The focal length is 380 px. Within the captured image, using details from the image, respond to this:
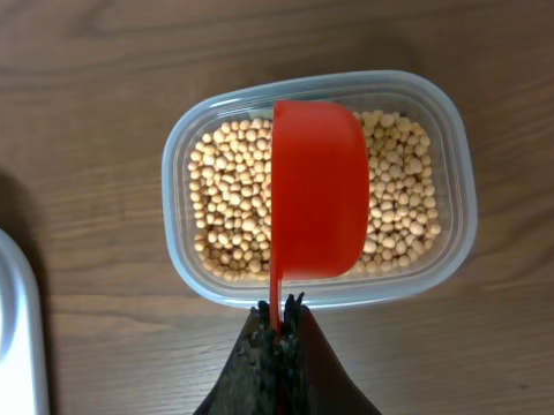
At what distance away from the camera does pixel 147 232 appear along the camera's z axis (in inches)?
11.00

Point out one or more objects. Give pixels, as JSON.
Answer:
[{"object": "red scoop", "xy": [320, 189]}, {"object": "clear tub", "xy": [457, 231]}]

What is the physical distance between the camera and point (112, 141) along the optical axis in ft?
0.946

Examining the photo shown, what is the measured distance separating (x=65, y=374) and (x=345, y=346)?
8.35 inches

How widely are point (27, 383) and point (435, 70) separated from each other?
0.364m

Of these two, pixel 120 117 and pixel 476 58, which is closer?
pixel 476 58

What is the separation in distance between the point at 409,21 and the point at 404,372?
9.61 inches

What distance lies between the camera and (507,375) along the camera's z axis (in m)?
0.243

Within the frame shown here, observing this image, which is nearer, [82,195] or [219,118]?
[219,118]

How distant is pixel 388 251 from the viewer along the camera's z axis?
20.8cm

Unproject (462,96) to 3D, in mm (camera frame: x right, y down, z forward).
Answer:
(127, -77, 259)

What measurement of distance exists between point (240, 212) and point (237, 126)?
1.98 inches

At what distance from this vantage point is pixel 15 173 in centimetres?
29.7

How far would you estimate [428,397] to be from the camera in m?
0.248

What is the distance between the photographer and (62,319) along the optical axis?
28.3 cm

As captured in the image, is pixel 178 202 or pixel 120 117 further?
pixel 120 117

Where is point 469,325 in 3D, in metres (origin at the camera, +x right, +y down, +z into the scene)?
(0.126, 0.078, 0.248)

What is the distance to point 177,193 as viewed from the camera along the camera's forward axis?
0.674 ft
